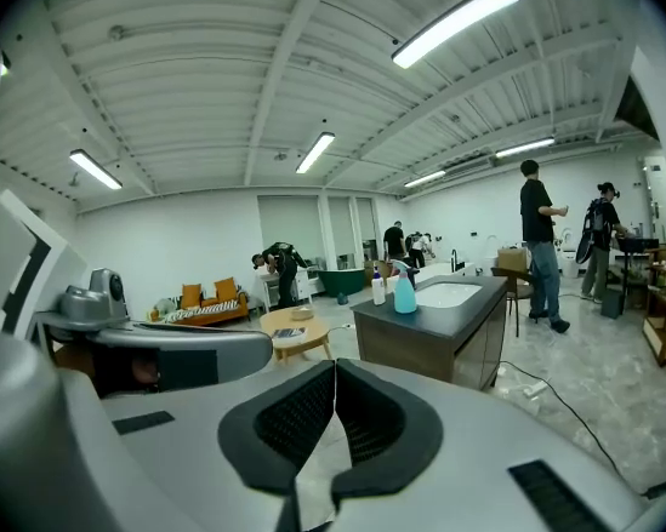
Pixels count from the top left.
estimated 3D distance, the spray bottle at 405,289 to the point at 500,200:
4.66 meters
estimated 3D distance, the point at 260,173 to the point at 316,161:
1.16 meters
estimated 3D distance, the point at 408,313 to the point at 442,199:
5.09 meters
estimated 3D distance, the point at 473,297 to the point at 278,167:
3.79 meters
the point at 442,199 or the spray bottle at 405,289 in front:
the spray bottle at 405,289
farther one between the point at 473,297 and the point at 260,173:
the point at 260,173
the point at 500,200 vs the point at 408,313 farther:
the point at 500,200
